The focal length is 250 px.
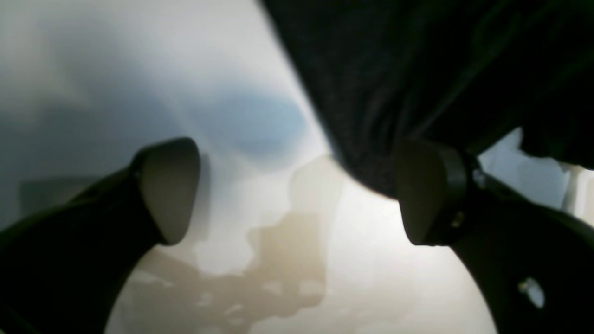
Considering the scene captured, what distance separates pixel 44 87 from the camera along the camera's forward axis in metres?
0.106

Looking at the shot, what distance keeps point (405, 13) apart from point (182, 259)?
191mm

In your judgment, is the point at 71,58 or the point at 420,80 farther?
the point at 420,80

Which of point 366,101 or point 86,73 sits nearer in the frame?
point 86,73

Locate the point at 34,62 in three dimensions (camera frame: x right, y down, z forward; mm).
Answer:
(-112, -45, 103)

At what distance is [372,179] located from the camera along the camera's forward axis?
0.507 feet

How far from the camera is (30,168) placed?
0.109 meters

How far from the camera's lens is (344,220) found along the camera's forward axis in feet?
0.502

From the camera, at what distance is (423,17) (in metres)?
0.158

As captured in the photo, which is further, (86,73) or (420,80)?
(420,80)

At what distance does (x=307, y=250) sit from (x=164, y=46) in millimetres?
128

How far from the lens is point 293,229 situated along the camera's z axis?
14.4 centimetres

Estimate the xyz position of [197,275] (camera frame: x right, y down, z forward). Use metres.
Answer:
(-0.055, 0.056, 0.132)

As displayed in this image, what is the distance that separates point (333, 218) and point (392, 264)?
0.057m

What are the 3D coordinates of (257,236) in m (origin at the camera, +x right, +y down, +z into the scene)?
(-0.024, 0.037, 0.138)

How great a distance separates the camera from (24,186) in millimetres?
110

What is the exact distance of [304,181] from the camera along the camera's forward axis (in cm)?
14.3

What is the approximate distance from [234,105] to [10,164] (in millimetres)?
99

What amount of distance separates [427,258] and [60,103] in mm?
223

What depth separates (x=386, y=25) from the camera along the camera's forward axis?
151 millimetres

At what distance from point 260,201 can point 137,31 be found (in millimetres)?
97
